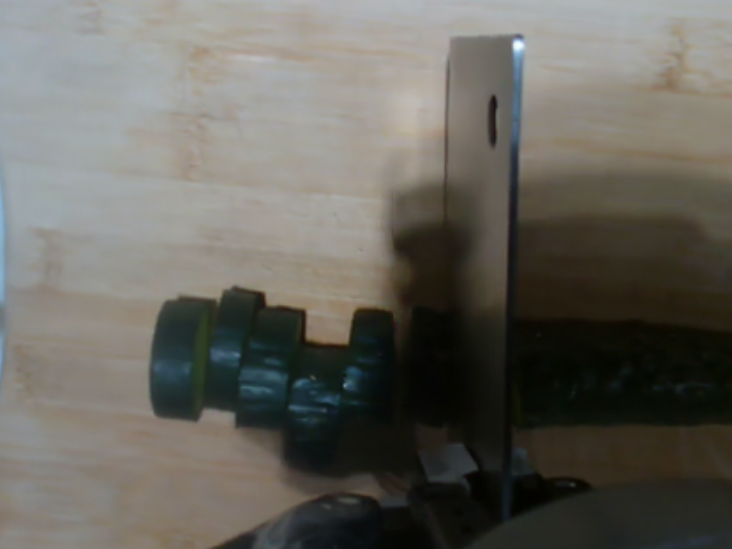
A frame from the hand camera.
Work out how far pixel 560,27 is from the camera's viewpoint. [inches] 9.4 in
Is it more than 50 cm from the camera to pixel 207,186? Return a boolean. False
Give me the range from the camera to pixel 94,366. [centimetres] 26.0 cm
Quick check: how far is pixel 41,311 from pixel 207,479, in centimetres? 7.8 cm
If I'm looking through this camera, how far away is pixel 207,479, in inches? 10.5 in
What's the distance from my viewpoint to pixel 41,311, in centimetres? 25.6 cm
